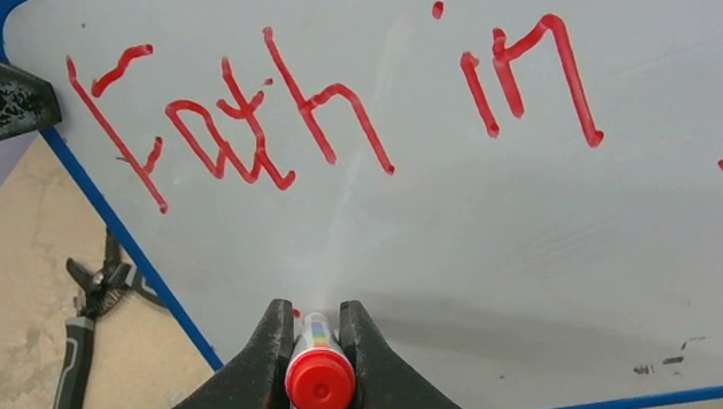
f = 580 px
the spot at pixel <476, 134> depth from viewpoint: 168 millimetres
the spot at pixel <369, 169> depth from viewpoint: 177 millimetres
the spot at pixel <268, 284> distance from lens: 205 millimetres
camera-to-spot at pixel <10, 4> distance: 164 millimetres
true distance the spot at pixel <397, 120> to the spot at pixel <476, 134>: 22 millimetres
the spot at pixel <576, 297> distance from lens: 192 millimetres
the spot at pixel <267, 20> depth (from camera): 158 millimetres
